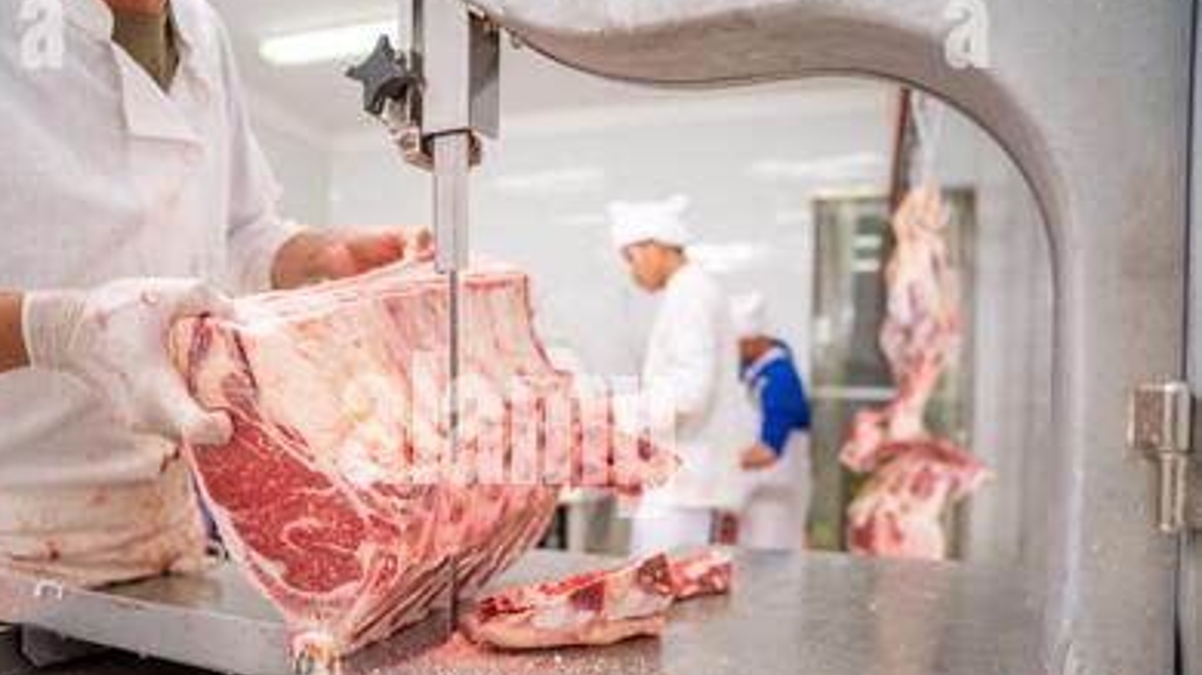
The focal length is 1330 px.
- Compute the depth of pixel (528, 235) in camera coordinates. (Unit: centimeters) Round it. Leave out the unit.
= 563
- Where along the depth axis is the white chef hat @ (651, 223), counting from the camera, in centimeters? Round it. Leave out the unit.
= 385
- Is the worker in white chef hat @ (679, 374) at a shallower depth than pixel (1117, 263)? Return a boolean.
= False
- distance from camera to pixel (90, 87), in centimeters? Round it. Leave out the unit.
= 167
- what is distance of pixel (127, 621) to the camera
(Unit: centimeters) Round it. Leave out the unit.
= 143
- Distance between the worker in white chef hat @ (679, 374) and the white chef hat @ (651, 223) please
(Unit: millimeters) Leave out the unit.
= 545
